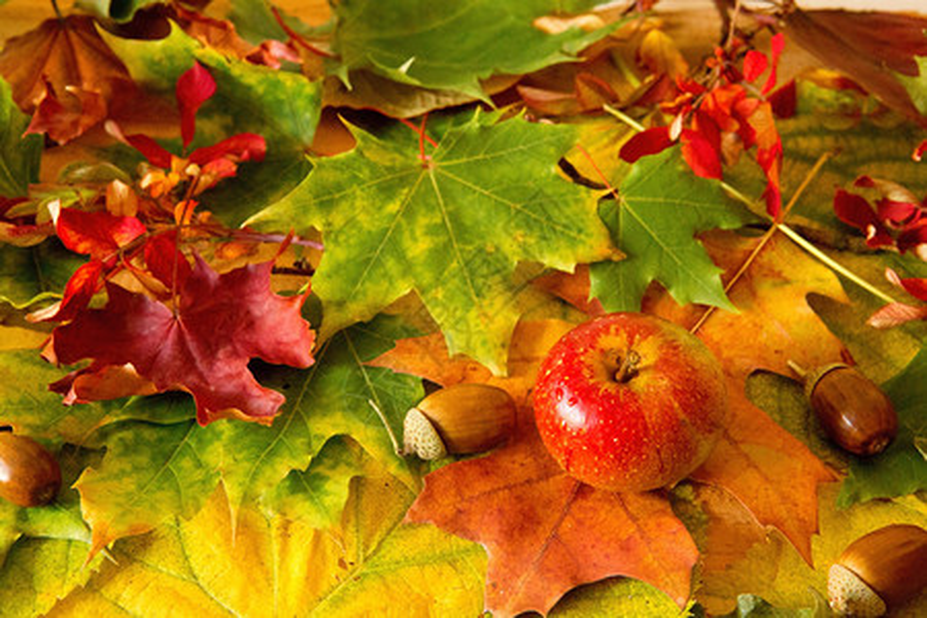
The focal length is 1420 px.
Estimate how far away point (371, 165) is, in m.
0.480
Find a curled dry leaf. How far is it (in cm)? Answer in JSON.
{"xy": [194, 340], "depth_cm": 44.9}
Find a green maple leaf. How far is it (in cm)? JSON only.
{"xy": [443, 225], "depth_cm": 47.4}
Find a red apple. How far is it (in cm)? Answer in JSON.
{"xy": [629, 402], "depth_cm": 42.4}
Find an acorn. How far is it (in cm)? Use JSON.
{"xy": [456, 421], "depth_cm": 44.7}
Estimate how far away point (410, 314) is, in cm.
48.7
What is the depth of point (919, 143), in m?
0.547
